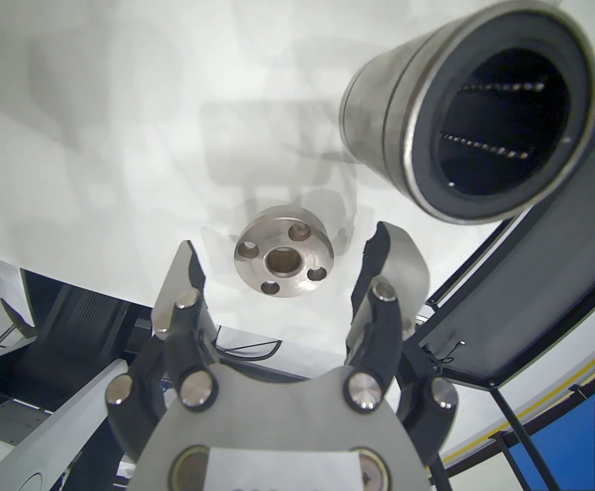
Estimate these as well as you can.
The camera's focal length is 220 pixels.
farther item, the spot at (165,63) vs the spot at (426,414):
The spot at (165,63).
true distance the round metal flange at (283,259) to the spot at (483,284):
48.3 centimeters.
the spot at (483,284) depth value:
40.7 centimeters.
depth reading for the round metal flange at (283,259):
12.2 centimeters.
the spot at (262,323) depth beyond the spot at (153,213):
5.2 centimeters.
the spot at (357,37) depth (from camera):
8.9 centimeters.
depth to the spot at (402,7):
8.2 centimeters.
